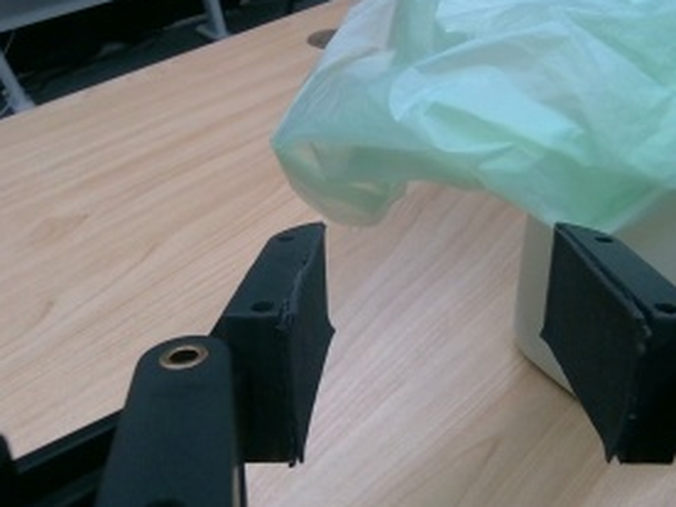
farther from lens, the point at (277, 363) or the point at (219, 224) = point at (219, 224)
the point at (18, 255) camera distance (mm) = 351
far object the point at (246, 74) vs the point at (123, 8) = point at (123, 8)
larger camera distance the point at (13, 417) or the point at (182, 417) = point at (13, 417)
